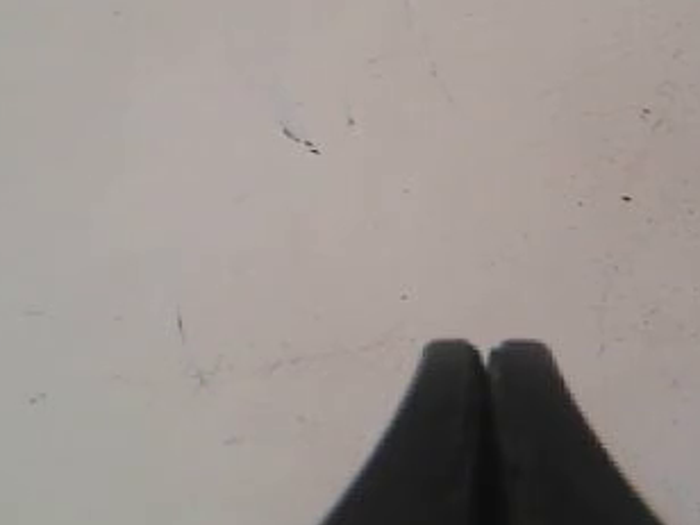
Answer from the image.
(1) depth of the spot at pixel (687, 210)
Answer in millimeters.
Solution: It's roughly 285 millimeters from the lens.
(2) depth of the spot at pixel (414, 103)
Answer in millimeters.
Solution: It's roughly 307 millimeters from the lens.
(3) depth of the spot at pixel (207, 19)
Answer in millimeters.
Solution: It's roughly 326 millimeters from the lens.
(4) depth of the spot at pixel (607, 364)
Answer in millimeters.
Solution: It's roughly 252 millimeters from the lens.
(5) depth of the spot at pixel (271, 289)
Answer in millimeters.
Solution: It's roughly 261 millimeters from the lens.
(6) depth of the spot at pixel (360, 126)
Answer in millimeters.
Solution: It's roughly 299 millimeters from the lens.
